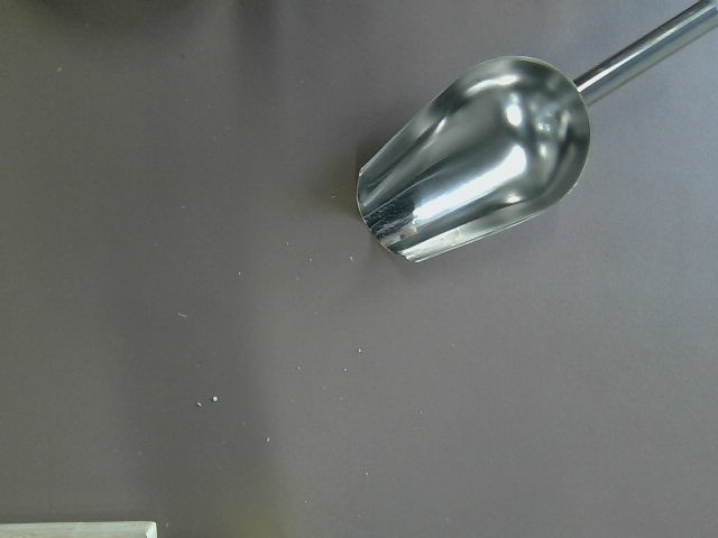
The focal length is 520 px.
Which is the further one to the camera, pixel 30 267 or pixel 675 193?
pixel 675 193

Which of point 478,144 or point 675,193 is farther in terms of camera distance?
point 675,193

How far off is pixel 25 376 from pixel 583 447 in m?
0.387

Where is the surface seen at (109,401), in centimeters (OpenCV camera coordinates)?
(-16.8, 9.0, 34.7)

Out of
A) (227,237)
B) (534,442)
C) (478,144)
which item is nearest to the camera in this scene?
(478,144)

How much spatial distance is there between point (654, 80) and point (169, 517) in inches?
17.70

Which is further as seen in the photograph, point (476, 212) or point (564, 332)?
point (564, 332)

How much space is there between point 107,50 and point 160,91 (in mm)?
42

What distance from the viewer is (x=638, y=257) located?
0.365m

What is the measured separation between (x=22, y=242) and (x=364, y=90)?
245mm

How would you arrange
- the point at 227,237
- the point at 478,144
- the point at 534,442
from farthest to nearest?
1. the point at 534,442
2. the point at 227,237
3. the point at 478,144

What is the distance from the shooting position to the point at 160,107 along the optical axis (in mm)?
338

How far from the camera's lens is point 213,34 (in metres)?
0.337

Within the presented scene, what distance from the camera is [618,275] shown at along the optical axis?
1.198 ft

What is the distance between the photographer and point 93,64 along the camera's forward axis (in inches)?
13.12

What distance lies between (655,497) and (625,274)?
0.544 feet

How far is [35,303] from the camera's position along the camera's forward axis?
1.117 ft

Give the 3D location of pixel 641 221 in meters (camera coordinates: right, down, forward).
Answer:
(0.197, -0.032, 0.363)

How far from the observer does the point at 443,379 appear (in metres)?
0.361

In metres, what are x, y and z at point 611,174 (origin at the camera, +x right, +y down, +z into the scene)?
(0.175, -0.065, 0.360)

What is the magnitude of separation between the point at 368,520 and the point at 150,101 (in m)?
0.320

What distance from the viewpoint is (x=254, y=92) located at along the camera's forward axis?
341mm

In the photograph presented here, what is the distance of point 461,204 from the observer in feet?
1.092
